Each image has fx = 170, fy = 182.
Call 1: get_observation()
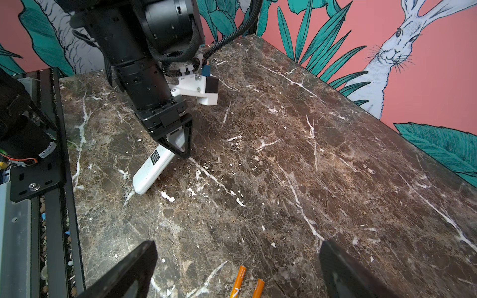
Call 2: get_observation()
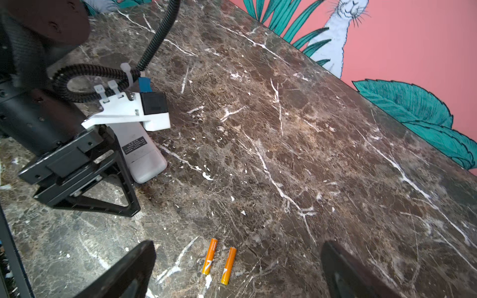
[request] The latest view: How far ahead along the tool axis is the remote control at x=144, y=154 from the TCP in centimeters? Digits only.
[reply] 19.1
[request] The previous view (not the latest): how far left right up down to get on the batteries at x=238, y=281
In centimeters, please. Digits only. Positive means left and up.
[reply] -0.6, -17.3
